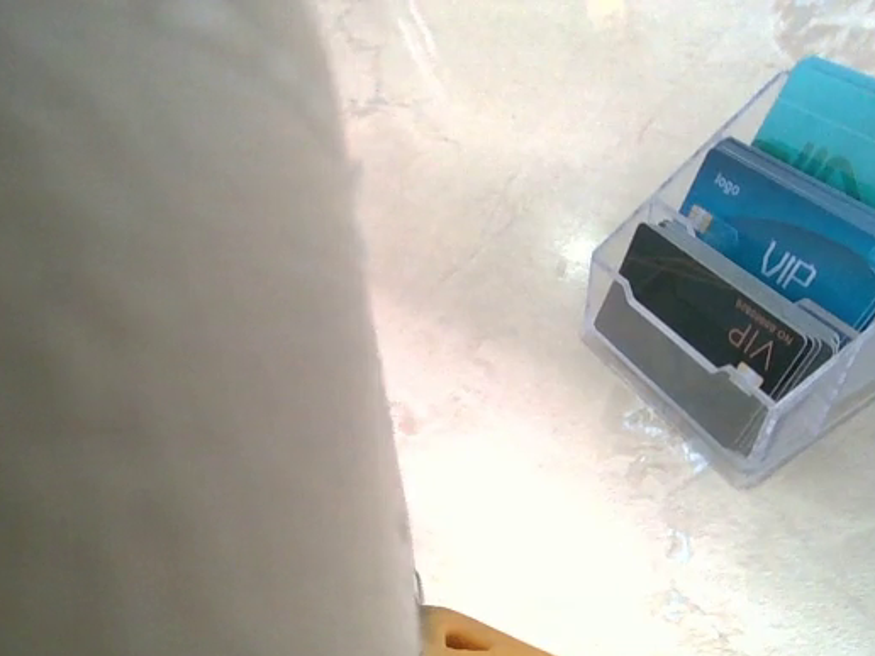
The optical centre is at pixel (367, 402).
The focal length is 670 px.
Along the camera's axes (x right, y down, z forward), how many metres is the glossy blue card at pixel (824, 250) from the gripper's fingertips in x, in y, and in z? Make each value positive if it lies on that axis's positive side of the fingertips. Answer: [0.160, -0.088, 0.139]
